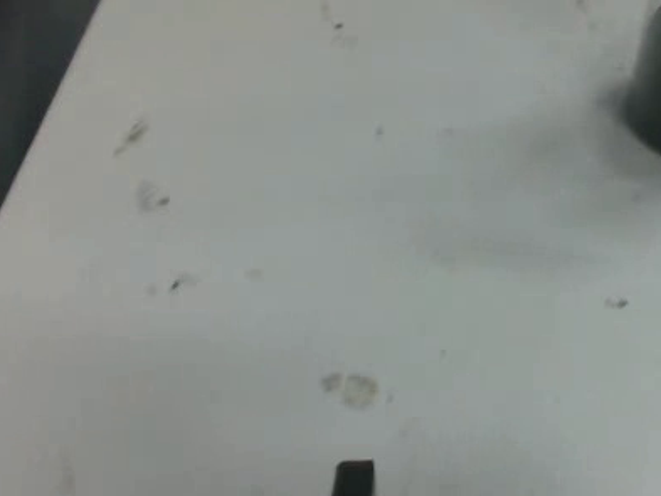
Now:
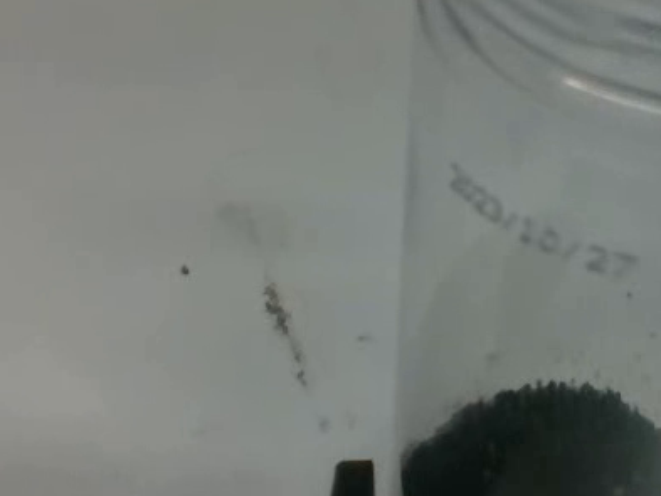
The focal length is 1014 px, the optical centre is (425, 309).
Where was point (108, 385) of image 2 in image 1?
[471, 0]
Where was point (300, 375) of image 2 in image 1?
[579, 2]
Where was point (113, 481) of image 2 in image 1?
[479, 44]
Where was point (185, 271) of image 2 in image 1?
out of view
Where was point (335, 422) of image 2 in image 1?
[602, 25]
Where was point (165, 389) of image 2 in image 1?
[503, 3]
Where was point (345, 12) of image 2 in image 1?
out of view
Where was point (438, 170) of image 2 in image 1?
out of view
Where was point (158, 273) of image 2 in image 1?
out of view
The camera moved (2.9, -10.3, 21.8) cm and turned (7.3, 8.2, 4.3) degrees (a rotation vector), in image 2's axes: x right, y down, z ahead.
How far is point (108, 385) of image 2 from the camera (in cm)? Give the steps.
Same point in image 1: (471, 0)
Lens distortion: small
Corrected for the turn = (471, 0) rotated by (-7.3, -8.2, -4.3) degrees = (308, 138)
Shift in y = 138 - 385 = -247 px
Pixels from centre = 138 - 309 = -171 px
Depth = (focal length * move down - pixels from centre * move ahead) / shift = (1014 * (-10.3) - (-171) * 21.8) / (-247) = (-10444.2 - (-3727.8)) / (-247) = -6716.4 / (-247) = 27.2 cm
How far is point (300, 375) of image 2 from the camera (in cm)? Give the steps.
Same point in image 1: (579, 2)
Lens distortion: small
Corrected for the turn = (579, 2) rotated by (-7.3, -8.2, -4.3) degrees = (413, 136)
Shift in y = 136 - 375 = -239 px
Pixels from centre = 136 - 309 = -173 px
Depth = (focal length * move down - pixels from centre * move ahead) / shift = (1014 * (-10.3) - (-173) * 21.8) / (-239) = (-10444.2 - (-3771.4)) / (-239) = -6672.8 / (-239) = 27.9 cm
